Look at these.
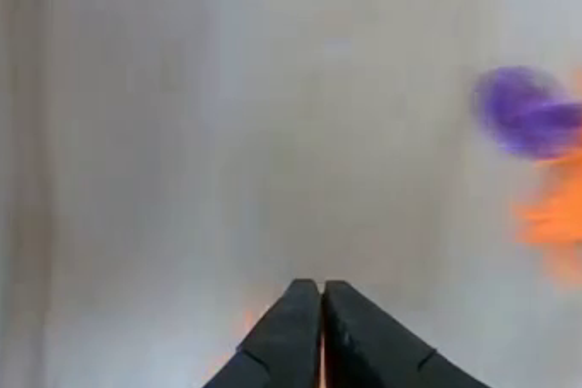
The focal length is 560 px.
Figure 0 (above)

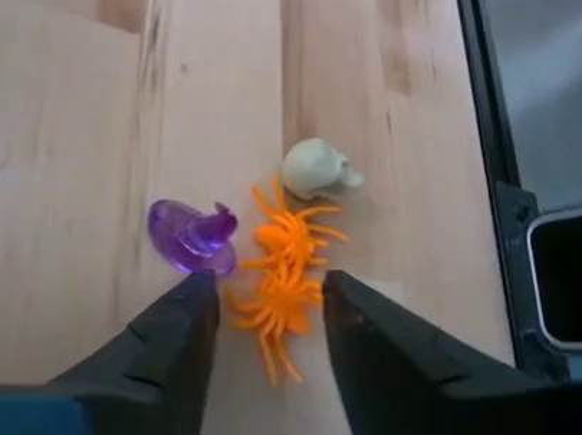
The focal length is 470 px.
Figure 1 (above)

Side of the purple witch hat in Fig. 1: left.
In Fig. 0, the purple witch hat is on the right.
